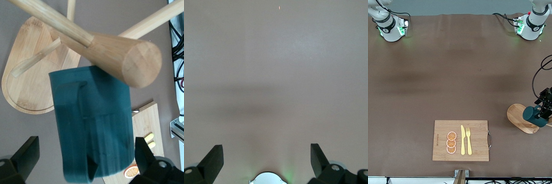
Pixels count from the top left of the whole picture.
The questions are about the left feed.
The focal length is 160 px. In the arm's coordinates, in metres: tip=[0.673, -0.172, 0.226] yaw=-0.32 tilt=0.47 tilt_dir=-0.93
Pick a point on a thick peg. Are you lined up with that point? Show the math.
Thick peg: at (125, 57)
Where the gripper would land: (87, 146)
Error right in the image: about 0.000 m
Error up in the image: about 0.100 m
Image right, in the arm's axes = (cos(yaw), sin(yaw)) = (cos(-0.32), sin(-0.32)) = (0.949, -0.315)
Image up, in the arm's axes = (-sin(yaw), cos(yaw)) = (0.315, 0.949)
Move = error right * image right + error up * image up = 0.000 * (0.949, -0.315) + 0.100 * (0.315, 0.949) = (0.032, 0.095) m
Target = tip + move = (0.673, -0.172) + (0.032, 0.095) = (0.705, -0.077) m
Length of the move = sqrt(0.032^2 + 0.095^2) = 0.100 m
Lined up (within 0.02 m)? 0.100 >= 0.02, so no
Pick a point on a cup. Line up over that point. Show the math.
Cup: at (96, 129)
Where the gripper would land: (87, 146)
Error right in the image: about 0.001 m
Error up in the image: about 0.036 m
Image right, in the arm's axes = (cos(yaw), sin(yaw)) = (cos(-0.32), sin(-0.32)) = (0.949, -0.315)
Image up, in the arm's axes = (-sin(yaw), cos(yaw)) = (0.315, 0.949)
Move = error right * image right + error up * image up = 0.001 * (0.949, -0.315) + 0.036 * (0.315, 0.949) = (0.012, 0.034) m
Target = tip + move = (0.673, -0.172) + (0.012, 0.034) = (0.685, -0.138) m
Length of the move = sqrt(0.012^2 + 0.034^2) = 0.036 m
Lined up to begin with (within 0.02 m)? 0.036 >= 0.02, so no
